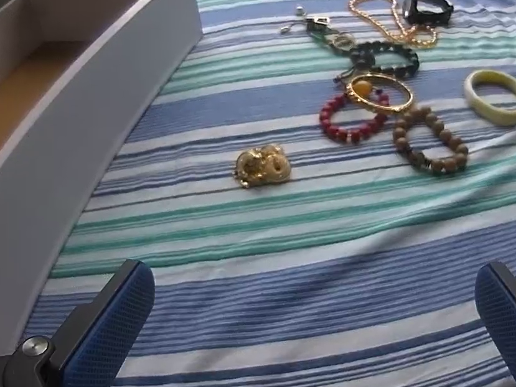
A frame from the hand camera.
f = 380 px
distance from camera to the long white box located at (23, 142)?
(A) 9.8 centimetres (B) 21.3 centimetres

(B)

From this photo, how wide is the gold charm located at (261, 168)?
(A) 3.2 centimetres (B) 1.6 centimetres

(A)

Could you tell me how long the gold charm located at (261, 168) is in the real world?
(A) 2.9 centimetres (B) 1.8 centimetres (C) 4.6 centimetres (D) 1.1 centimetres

(C)

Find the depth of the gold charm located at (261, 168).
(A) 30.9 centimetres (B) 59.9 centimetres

(A)

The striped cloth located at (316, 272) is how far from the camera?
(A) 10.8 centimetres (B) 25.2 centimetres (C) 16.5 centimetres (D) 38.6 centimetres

(B)

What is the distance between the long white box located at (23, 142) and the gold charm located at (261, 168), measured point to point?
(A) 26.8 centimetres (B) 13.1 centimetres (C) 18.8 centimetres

(C)

